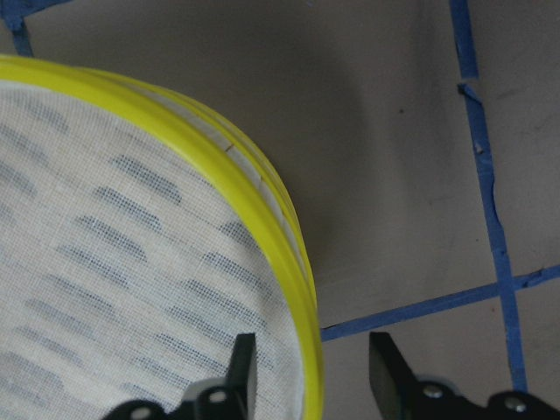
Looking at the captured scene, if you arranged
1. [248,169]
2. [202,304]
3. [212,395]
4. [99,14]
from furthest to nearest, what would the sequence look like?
1. [99,14]
2. [202,304]
3. [248,169]
4. [212,395]

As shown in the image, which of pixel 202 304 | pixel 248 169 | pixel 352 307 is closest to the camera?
pixel 248 169

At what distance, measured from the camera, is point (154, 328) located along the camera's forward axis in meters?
0.171

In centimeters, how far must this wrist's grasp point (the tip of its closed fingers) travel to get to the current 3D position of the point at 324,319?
10.7

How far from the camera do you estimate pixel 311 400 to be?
143 mm

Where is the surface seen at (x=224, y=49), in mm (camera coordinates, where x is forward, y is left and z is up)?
(229, 32, 90)

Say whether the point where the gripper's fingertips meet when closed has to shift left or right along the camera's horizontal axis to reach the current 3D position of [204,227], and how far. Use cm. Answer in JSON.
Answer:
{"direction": "left", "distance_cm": 4.2}

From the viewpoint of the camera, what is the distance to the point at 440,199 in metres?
0.249

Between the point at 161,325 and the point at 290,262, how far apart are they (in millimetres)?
75

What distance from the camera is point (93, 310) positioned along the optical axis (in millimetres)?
169

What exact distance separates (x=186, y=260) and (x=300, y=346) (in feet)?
0.190

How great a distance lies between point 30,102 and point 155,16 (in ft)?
0.357

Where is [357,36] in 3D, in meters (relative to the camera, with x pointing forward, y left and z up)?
(0.228, -0.042, 0.097)

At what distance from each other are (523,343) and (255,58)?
252 millimetres

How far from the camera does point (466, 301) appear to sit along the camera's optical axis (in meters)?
0.264

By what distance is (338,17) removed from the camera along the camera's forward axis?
0.741ft

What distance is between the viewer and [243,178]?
125 mm

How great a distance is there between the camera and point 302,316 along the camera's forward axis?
0.431 feet

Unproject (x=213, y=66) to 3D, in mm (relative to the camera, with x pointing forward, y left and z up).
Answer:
(230, 38, 82)

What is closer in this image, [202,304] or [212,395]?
[212,395]

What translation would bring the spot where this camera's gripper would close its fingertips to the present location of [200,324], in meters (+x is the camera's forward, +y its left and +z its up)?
(0.010, 0.046, 0.010)

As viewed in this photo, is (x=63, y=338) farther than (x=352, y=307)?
No

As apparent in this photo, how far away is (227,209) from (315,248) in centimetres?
11.1

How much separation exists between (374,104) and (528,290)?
157 millimetres

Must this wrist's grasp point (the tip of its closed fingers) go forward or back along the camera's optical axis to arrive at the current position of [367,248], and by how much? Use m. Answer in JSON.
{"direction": "forward", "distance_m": 0.095}

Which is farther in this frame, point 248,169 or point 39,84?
point 248,169

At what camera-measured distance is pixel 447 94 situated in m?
0.236
